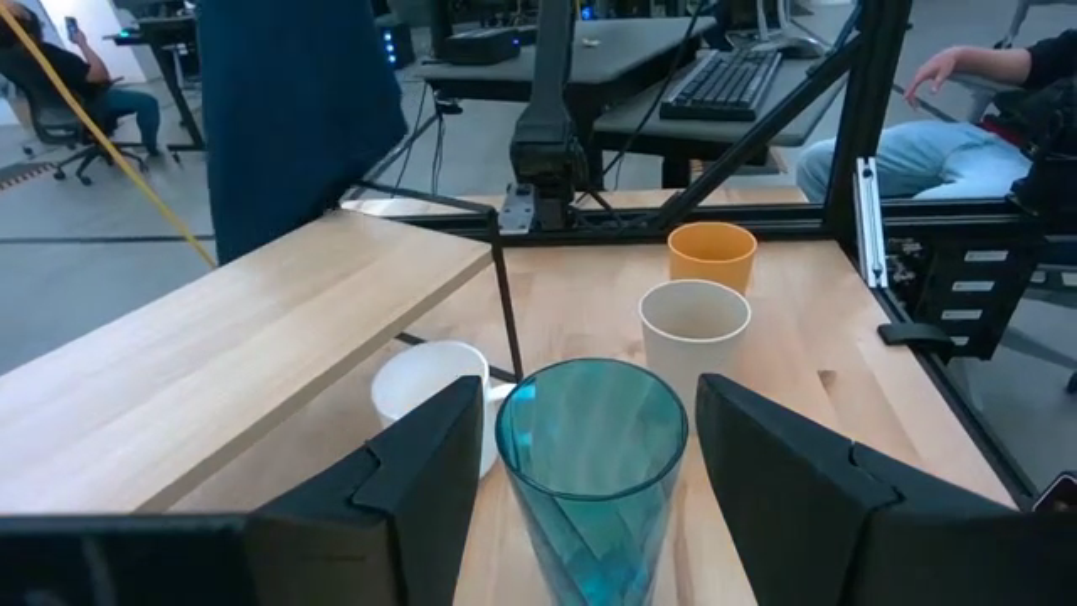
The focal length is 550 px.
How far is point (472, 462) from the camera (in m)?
0.094
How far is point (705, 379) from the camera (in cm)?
10.4
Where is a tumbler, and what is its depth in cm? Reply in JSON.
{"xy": [593, 455], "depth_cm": 30.5}
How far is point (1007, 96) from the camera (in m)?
1.547
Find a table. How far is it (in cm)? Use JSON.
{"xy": [917, 367], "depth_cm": 49.2}
